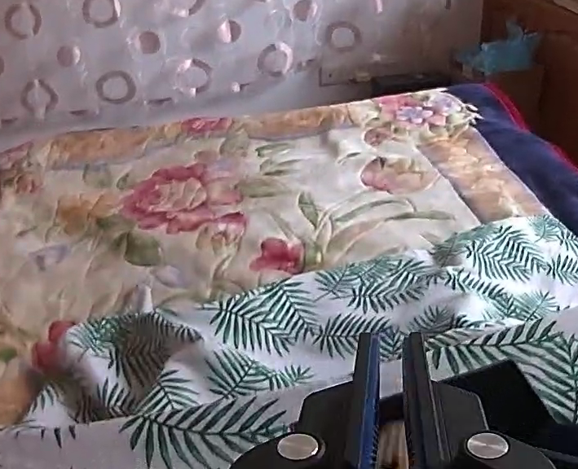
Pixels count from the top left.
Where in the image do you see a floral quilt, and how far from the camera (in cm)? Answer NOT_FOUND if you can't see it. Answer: (197,208), 102 centimeters
